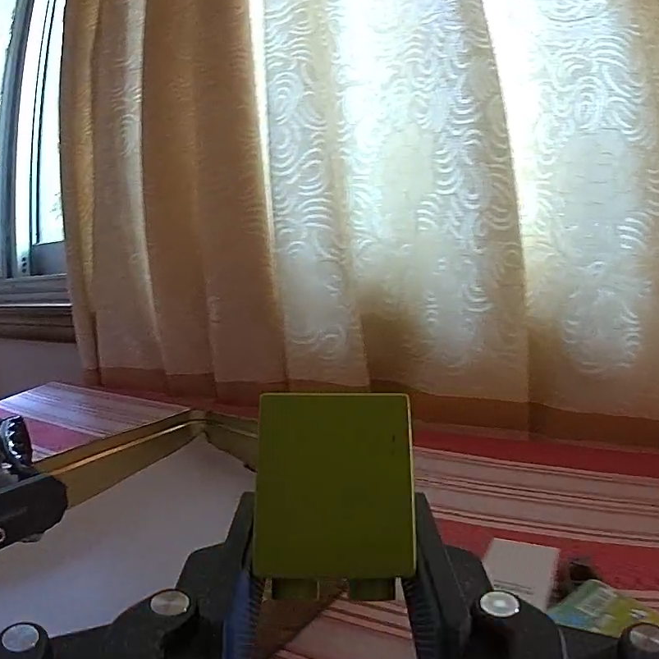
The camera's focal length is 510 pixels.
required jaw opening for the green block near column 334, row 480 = 3.0 centimetres
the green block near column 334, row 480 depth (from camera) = 9.6 centimetres
